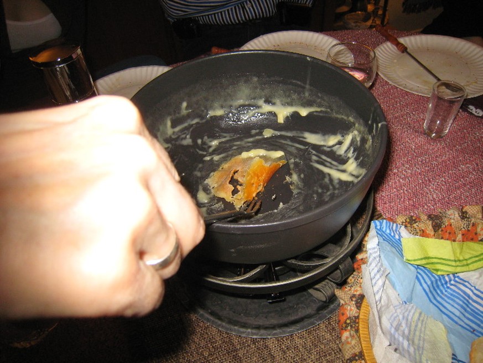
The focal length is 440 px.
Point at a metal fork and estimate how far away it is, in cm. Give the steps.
Location: (234, 213)
Edge pixels: (204, 221), (261, 204)
Size in pixels = √((261 - 204)² + (221 - 204)²) = 59 px
Real size ≈ 4.9 cm
Distance from the camera = focal length · real size / size in pixels = 440 · 4.9 / 59 = 36.5 cm
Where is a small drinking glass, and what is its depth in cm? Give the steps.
Location: (65, 73)
Edge pixels: (45, 48), (84, 98)
Size in pixels = √((84 - 45)² + (98 - 48)²) = 63 px
Real size ≈ 7.2 cm
Distance from the camera = focal length · real size / size in pixels = 440 · 7.2 / 63 = 50.3 cm
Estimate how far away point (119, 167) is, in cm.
21.6
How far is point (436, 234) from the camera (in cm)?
42.5
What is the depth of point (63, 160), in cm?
21.5
